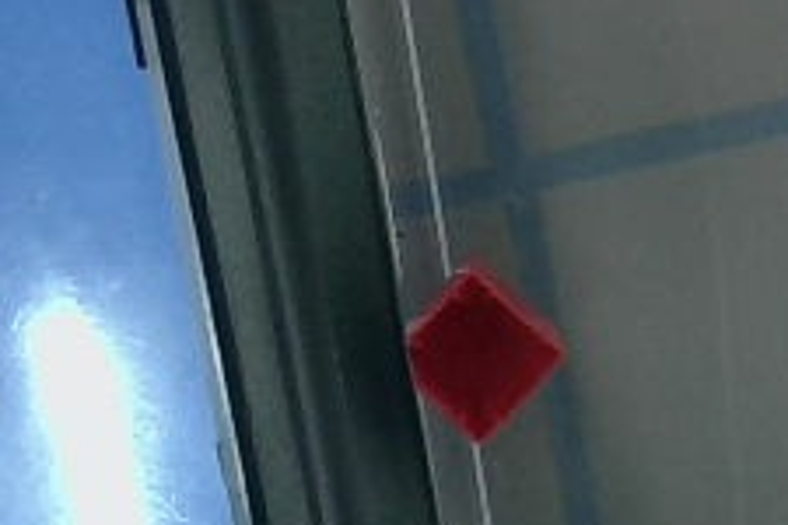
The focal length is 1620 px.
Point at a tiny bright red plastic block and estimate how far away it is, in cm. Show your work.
Location: (481, 348)
Edge pixels: (434, 306), (526, 398)
Span in the image = √((526 − 434)² + (398 − 306)²) = 130 px
Actual span ≈ 3.1 cm
Distance = focal length × actual span ÷ span in the image = 1620 × 3.1 ÷ 130 = 38.6 cm
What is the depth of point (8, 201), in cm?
44.8
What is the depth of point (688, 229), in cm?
44.4
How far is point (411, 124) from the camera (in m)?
0.44
